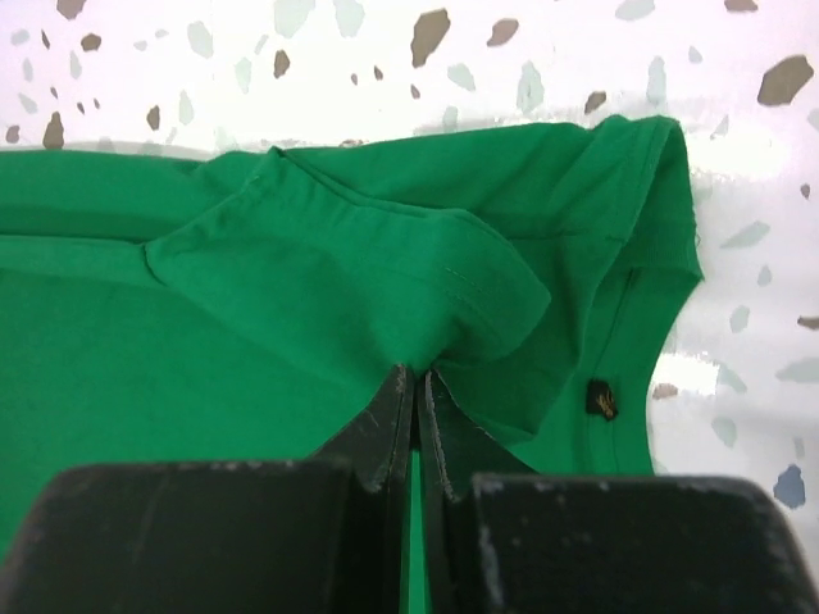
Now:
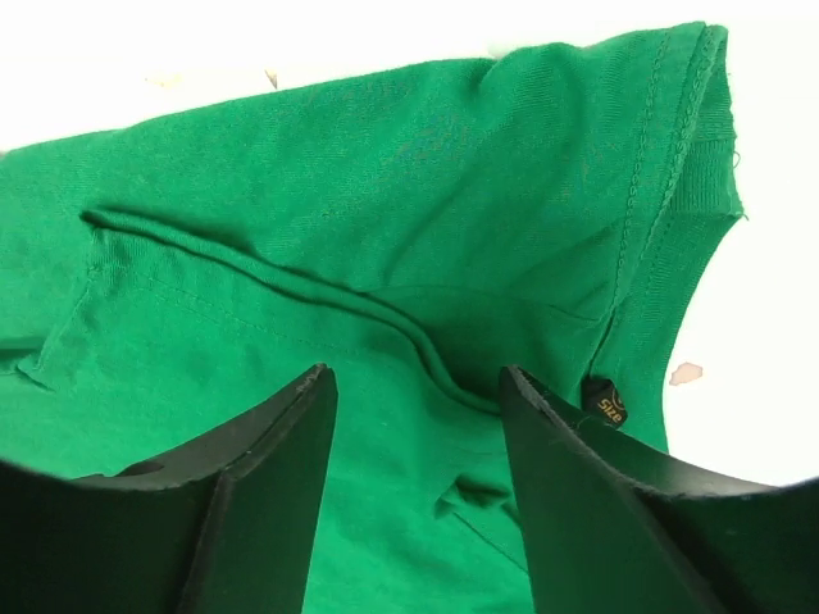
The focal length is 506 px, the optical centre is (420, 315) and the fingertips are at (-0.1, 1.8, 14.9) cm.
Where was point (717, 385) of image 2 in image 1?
[687, 402]
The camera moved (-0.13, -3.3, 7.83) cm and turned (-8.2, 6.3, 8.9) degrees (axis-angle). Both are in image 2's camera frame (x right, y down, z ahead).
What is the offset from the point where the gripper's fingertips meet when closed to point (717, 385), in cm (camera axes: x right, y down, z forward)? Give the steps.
Same point in image 1: (687, 402)
Lens distortion: small
With the camera's turn undone = (687, 402) rotated by (8.2, -6.3, -8.9) degrees = (622, 291)
Parallax in x = 622 - 717 = -95 px
Pixels from centre = 622 - 420 = 202 px
Depth = (focal length * move right - pixels from centre * move ahead) / parallax = (506 * (-0.13) - 202 * 7.83) / (-95) = (-65.78 - 1581.66) / (-95) = -1647.44 / (-95) = 17.3 cm
Right of the camera = (x - centre x) * depth / focal length = (717 - 420) * 17.3 / 506 = 10.2 cm
Down from the camera = (y - centre y) * depth / focal length = (385 - 315) * 17.3 / 506 = 2.4 cm
Offset = (right, down, depth) - fingertips = (10.2, 2.4, 17.3) - (-0.1, 1.8, 14.9) = (10.3, 0.6, 2.4) cm
Would closing now pinch that exact spot? no
